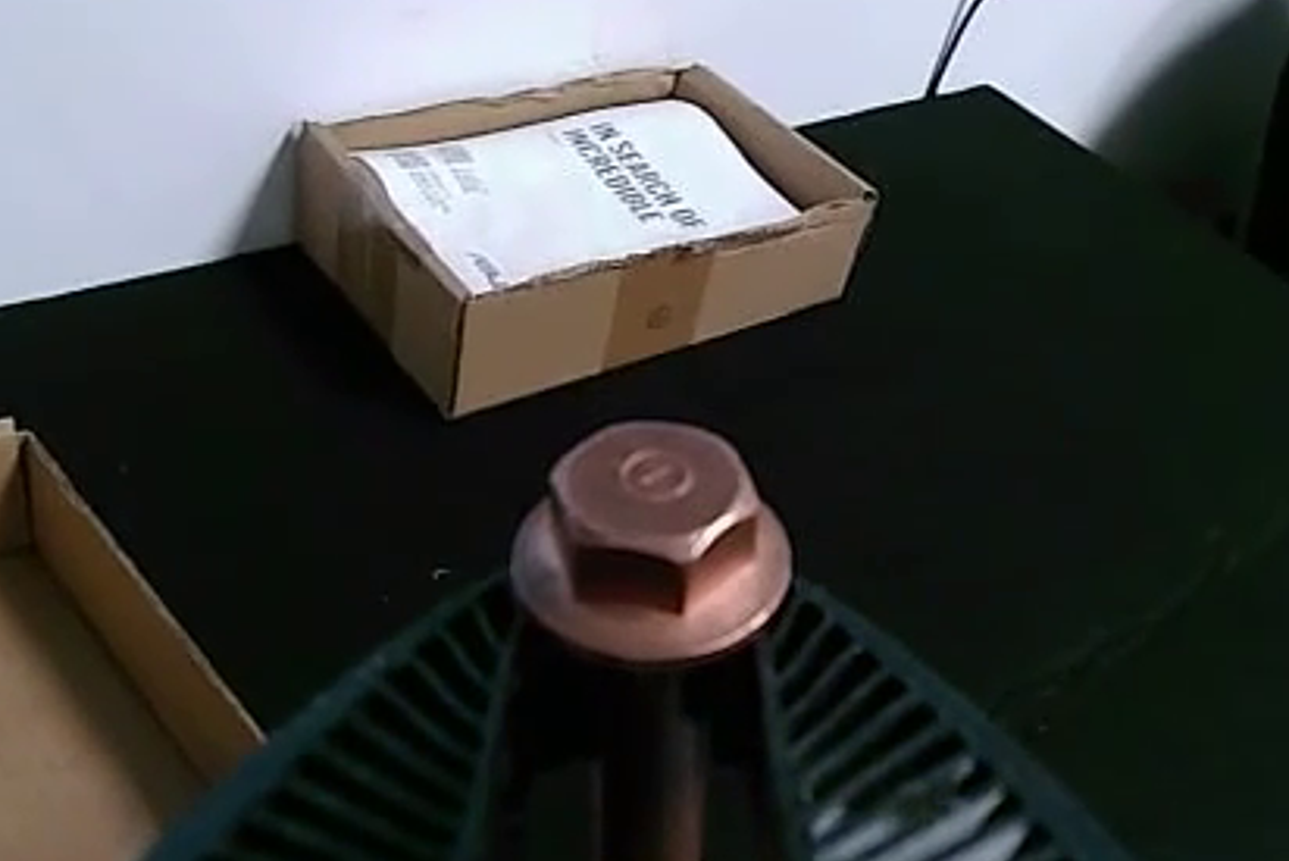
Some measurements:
- The cardboard box at <480, 352> is fixed. To meet it, should the copper hex-flange bolt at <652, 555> go farther from the camera or closer to the camera? Reply with one of those two words.
- Farther
- In the camera image, is the cardboard box at <480, 352> up or down from the copper hex-flange bolt?
- Up
